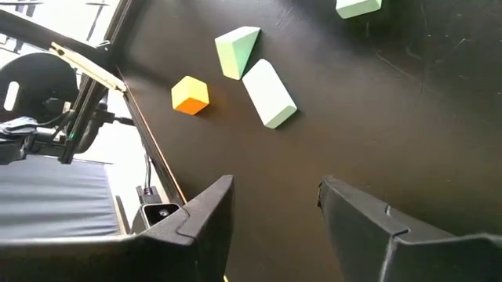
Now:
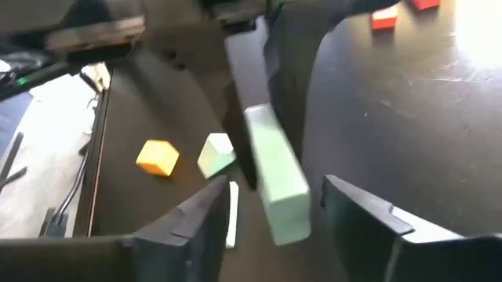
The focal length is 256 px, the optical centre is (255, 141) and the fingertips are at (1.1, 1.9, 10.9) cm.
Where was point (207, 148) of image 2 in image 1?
[222, 53]
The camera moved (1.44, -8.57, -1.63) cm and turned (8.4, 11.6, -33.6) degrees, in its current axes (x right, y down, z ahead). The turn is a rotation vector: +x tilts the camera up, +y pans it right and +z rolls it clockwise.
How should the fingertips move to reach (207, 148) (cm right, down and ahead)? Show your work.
Match in image 1: (222, 53)
Lens distortion: small
Corrected for the turn = (222, 53) rotated by (-8.4, -11.6, 33.6) degrees = (217, 72)
Parallax in y = 72 − 148 = -76 px
Pixels from centre = 72 − 141 = -69 px
Depth = (focal length × move down − pixels from centre × move ahead) / parallax = (256 × (-8.57) − (-69) × (-1.63)) / (-76) = (-2193.92 − 112.47) / (-76) = -2306.39 / (-76) = 30.3 cm
Right of the camera = (x − centre x) × depth / focal length = (207 − 255) × 30.3 / 256 = -5.7 cm
Down from the camera = (y − centre y) × depth / focal length = (148 − 141) × 30.3 / 256 = 0.8 cm
Offset = (right, down, depth) − fingertips = (-5.7, 0.8, 30.3) − (1.1, 1.9, 10.9) = (-6.8, -1.1, 19.4) cm
Between the fingers? no
